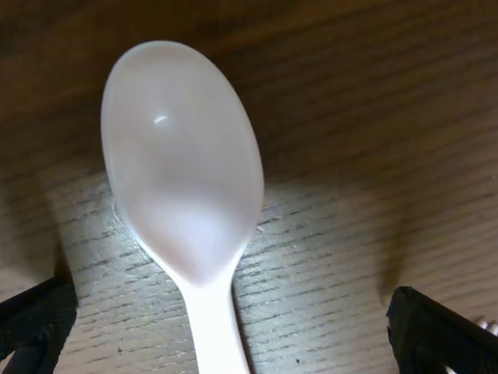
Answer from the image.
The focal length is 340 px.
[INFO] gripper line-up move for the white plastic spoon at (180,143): left: 1.0 centimetres, up: 4.9 centimetres
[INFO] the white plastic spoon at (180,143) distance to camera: 7.4 centimetres
